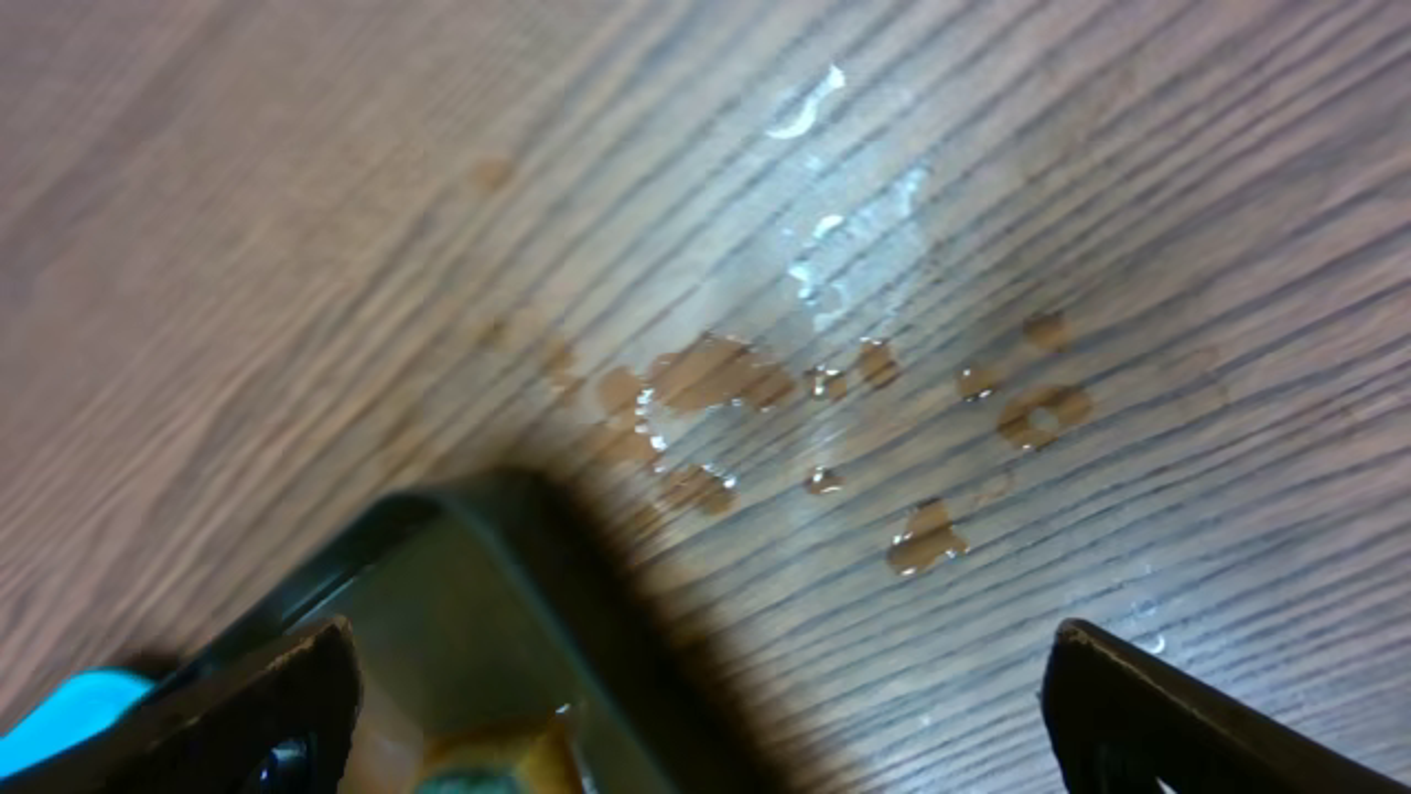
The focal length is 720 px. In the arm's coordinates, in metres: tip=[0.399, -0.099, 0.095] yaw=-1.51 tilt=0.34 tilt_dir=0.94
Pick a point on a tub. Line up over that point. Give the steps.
Tub: at (453, 607)
Where the gripper would land: (801, 448)
Gap right in the image: about -0.110 m
Gap up in the image: about -0.062 m
Image right, in the arm's axes = (cos(yaw), sin(yaw)) = (cos(-1.51), sin(-1.51)) = (0.061, -0.998)
Image up, in the arm's axes = (-sin(yaw), cos(yaw)) = (0.998, 0.061)
Move = gap right * image right + gap up * image up = -0.110 * (0.061, -0.998) + (-0.062) * (0.998, 0.061) = (-0.069, 0.106) m
Target = tip + move = (0.399, -0.099) + (-0.069, 0.106) = (0.330, 0.007) m
Distance to move = sqrt((-0.069)^2 + 0.106^2) = 0.126 m
Lined up before the move (within 0.02 m)? 0.126 >= 0.02, so no
